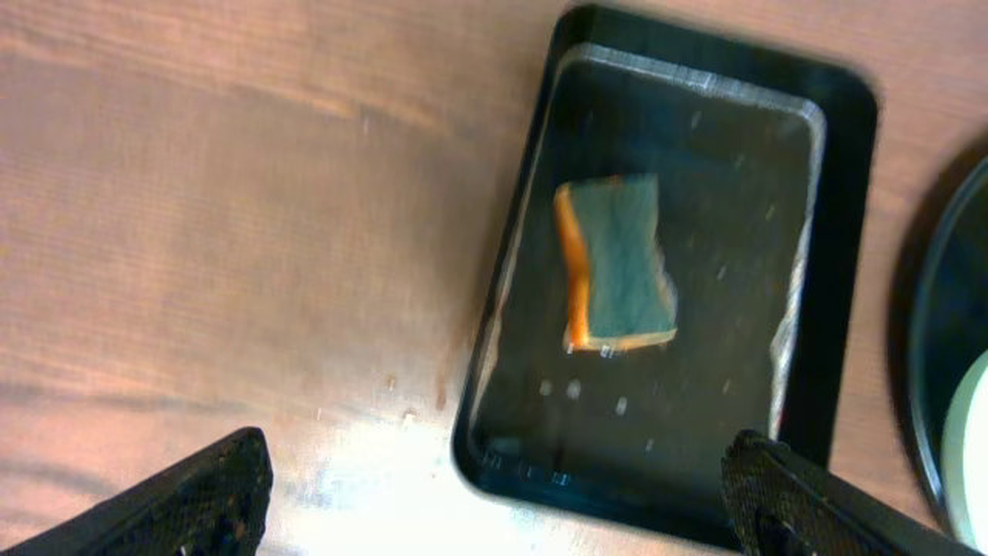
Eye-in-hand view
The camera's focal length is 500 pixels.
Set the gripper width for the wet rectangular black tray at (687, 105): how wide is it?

About 8.0 inches across.

